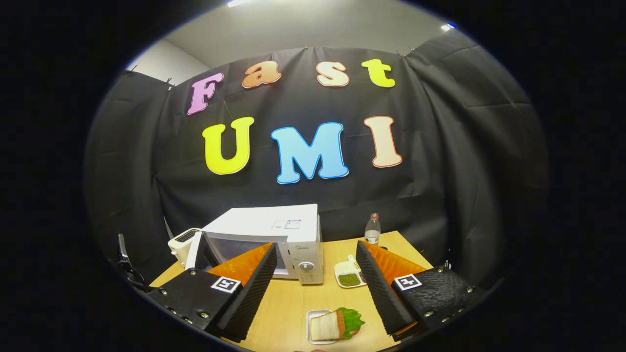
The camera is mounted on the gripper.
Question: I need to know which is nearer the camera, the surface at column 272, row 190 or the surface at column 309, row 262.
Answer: surface at column 309, row 262

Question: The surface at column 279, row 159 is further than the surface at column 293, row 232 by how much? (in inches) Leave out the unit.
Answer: 11.0

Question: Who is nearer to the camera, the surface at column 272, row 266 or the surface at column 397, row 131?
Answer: surface at column 272, row 266

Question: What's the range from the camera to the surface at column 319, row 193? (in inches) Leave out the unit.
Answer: 27.9

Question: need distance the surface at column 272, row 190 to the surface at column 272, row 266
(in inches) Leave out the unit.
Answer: 23.9

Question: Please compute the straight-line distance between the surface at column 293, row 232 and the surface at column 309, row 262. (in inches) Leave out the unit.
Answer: 4.3

